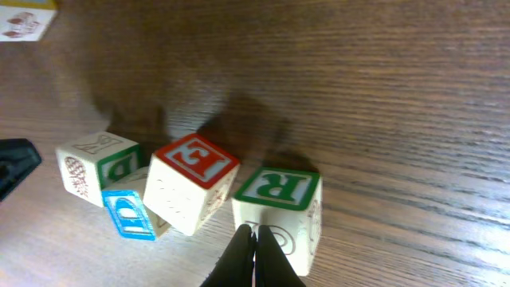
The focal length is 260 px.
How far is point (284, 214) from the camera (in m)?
0.09
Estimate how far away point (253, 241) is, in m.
0.09
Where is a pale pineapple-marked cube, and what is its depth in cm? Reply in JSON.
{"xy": [100, 158], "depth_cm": 13.3}
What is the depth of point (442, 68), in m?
0.08
